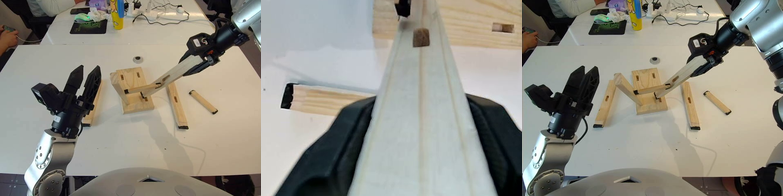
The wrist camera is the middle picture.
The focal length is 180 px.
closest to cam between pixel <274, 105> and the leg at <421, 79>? the leg at <421, 79>
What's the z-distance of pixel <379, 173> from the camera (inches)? about 2.3 inches
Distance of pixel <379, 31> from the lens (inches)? about 10.1 inches
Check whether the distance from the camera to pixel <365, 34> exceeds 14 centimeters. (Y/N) Y
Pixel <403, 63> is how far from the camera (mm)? about 86 millimeters
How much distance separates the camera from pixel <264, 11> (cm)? about 24.6 centimeters
